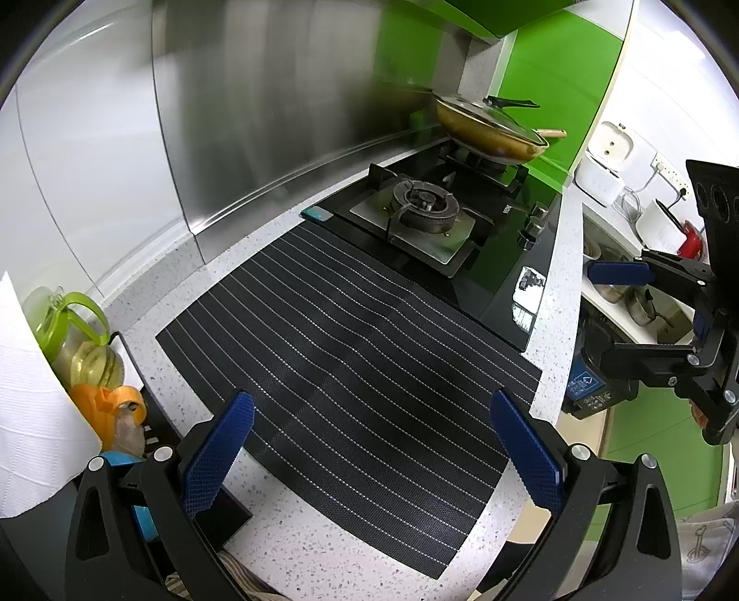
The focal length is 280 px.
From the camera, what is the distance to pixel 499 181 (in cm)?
63.1

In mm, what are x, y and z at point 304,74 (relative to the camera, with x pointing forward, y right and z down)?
(300, -100, -352)

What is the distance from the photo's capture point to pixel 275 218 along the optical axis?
0.445 m

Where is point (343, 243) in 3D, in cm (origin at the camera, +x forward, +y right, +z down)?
(42.6, -4.3, -10.6)

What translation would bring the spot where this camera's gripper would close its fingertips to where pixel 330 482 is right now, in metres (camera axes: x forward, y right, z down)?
(0.107, -0.040, 0.130)

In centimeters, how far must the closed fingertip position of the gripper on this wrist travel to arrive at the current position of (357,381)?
17.7

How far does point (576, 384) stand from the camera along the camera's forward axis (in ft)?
3.236

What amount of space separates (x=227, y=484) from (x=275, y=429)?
80 millimetres

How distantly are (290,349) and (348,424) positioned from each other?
0.107 m

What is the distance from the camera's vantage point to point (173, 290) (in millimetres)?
335

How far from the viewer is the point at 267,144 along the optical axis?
1.127 feet

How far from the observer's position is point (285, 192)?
0.429 meters

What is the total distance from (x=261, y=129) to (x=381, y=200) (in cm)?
24.9

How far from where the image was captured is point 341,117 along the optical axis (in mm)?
426

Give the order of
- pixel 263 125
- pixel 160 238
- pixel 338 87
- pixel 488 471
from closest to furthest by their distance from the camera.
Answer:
1. pixel 488 471
2. pixel 160 238
3. pixel 263 125
4. pixel 338 87

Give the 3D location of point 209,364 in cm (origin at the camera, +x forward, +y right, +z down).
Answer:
(28.6, -18.8, 6.1)

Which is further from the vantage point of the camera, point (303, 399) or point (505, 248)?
point (505, 248)

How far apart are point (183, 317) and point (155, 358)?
0.067 metres

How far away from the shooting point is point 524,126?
23.64 inches

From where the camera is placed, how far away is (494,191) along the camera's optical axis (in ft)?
1.990

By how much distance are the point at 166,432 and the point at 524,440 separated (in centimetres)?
32.7

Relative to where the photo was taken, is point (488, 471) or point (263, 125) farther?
point (263, 125)

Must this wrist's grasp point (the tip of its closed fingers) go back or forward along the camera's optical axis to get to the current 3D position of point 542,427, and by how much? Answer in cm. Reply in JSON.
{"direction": "back", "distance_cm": 5.8}

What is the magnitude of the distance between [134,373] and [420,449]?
343mm

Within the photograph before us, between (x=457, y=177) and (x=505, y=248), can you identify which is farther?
(x=457, y=177)

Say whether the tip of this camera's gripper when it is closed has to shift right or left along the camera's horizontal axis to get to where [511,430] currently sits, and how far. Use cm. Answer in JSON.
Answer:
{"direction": "right", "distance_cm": 4.9}

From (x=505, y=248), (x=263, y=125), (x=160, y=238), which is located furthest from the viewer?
(x=505, y=248)
